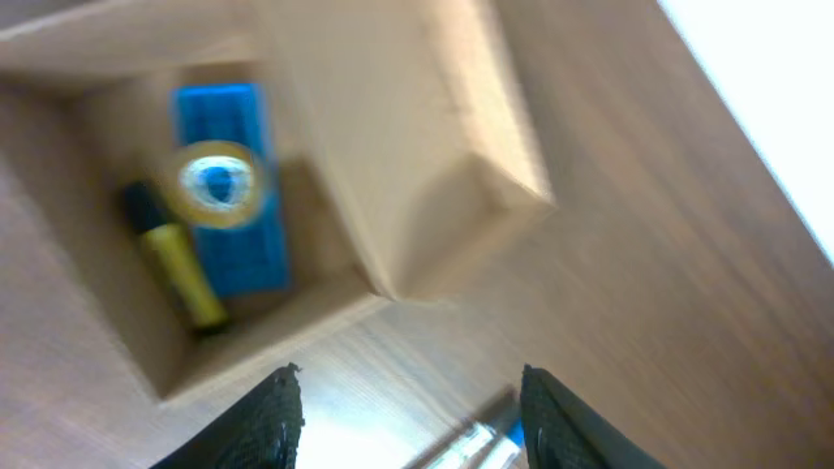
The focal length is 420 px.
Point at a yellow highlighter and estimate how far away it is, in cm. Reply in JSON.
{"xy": [163, 239], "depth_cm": 28.5}
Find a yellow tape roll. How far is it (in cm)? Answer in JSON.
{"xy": [213, 184], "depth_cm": 27.2}
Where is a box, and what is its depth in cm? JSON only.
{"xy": [415, 186], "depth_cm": 27.7}
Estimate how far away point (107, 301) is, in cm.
22.5
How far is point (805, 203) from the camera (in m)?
0.458
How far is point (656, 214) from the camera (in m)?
0.421
